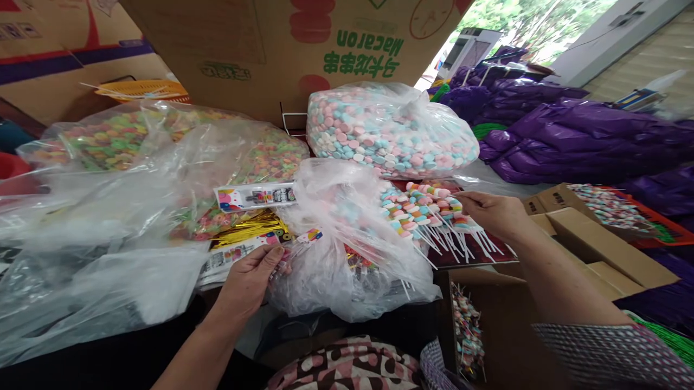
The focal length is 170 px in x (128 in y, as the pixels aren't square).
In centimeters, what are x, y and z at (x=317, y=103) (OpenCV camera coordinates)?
(-6.8, -30.2, 42.3)

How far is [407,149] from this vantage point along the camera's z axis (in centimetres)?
40.5

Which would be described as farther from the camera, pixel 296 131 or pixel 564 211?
pixel 564 211

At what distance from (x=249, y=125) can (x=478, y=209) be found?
649mm

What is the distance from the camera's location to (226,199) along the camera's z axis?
0.316 m

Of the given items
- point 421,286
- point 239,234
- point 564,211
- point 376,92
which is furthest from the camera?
point 564,211

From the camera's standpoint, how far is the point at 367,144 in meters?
0.396

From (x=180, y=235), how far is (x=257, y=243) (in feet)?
0.415

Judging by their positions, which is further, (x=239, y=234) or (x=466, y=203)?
(x=239, y=234)

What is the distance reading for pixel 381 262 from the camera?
0.949ft

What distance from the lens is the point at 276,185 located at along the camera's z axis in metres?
0.342

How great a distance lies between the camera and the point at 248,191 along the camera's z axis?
327 millimetres

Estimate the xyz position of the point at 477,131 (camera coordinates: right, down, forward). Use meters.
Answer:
(1.551, -0.990, 1.980)

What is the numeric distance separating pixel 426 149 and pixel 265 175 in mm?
402

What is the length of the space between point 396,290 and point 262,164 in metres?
0.485

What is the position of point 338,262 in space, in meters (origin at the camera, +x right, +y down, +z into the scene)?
(-0.011, 0.151, 0.288)

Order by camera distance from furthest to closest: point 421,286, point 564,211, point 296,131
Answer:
point 564,211
point 296,131
point 421,286

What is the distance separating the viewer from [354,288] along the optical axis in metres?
0.294

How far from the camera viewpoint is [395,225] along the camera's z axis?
35.1 centimetres

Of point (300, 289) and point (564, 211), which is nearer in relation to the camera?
point (300, 289)

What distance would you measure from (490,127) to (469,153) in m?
2.145

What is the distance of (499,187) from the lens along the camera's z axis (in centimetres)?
168.2

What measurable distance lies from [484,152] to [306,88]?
2017 mm
